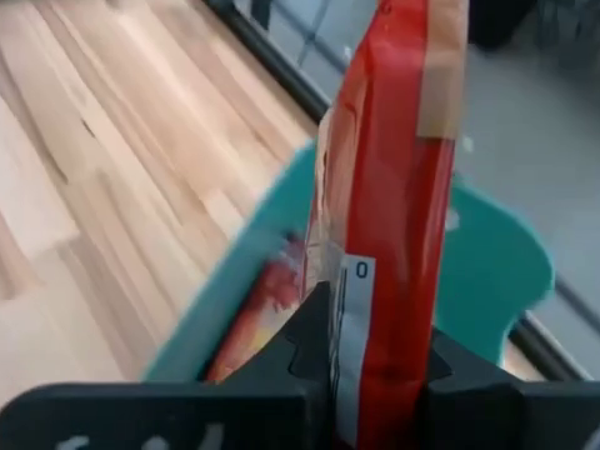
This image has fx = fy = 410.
> Camera distance of the spot at (168, 409)? Use inches.
1.3 inches
> How far does the spot at (64, 208) lie from the point of view of this shot? Use inches.
13.4 inches
> Which is nearer to us in this shot, the spot at (108, 253) or the spot at (509, 166)?
the spot at (108, 253)
> So how far away from us is the spot at (278, 108) in this picture? Use inches.
17.9 inches
> How far away from the viewer does the spot at (394, 158) sit? Use inches.
2.4 inches
> Estimate the distance that separates the spot at (509, 166) and the spot at (168, 409). Use inches.
79.3 inches
> Estimate the real-world distance between the spot at (64, 208) and the spot at (278, 108). Use inches.
9.4 inches
> Can you estimate how far the spot at (394, 158) is from the spot at (121, 173)? Use inches.
14.1 inches
